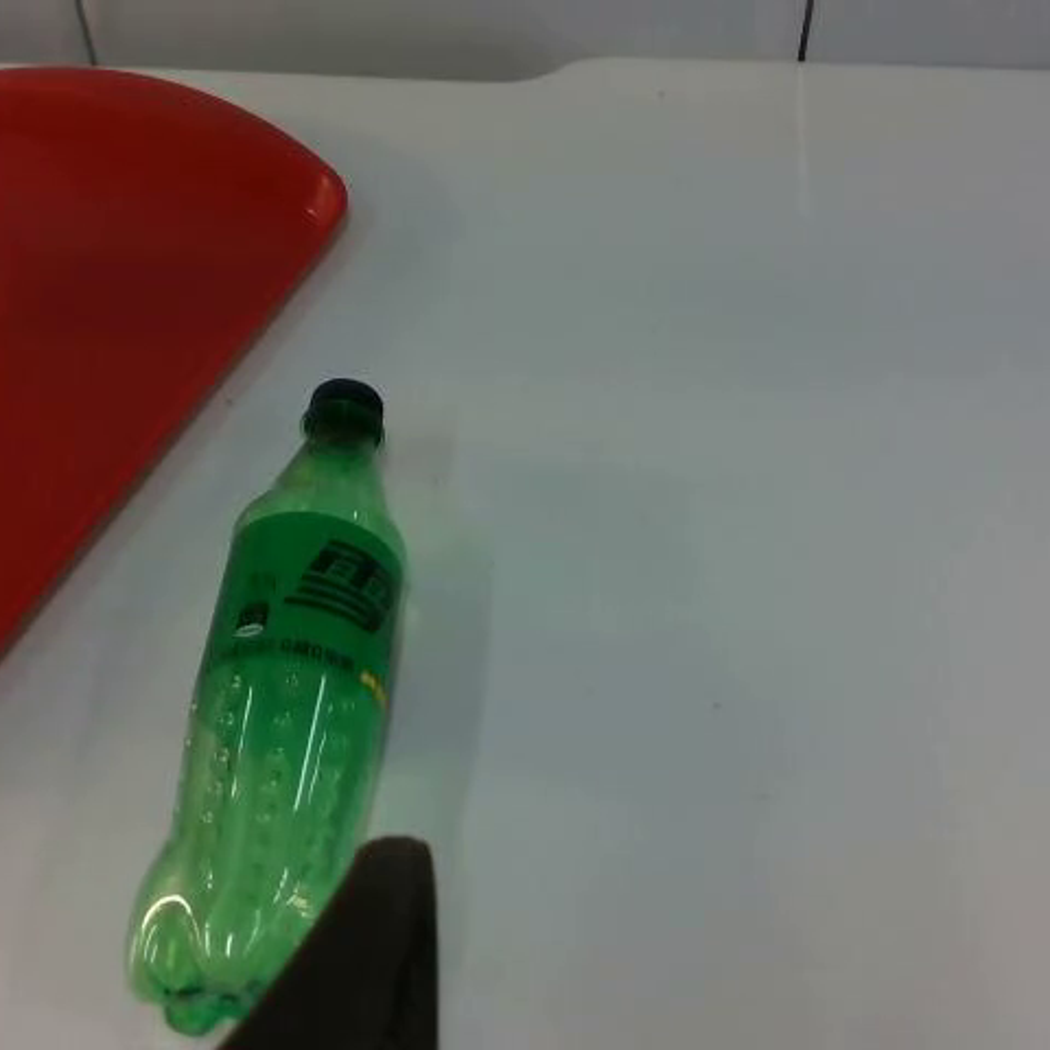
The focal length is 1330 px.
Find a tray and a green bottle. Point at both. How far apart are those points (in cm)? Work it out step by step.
Tray: at (103, 230), depth ≈ 63.7 cm
Green bottle: at (287, 716), depth ≈ 39.5 cm
Difference in the image plane ≈ 23.8 cm
Depth difference = 63.7 − 39.5 = 24.2 cm
Distance = √(difference in the image plane² + depth difference²) = √(23.8² + 24.2²) = 33.9 cm
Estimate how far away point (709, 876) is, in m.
0.420
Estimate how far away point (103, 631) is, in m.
0.488
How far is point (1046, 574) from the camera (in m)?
0.494
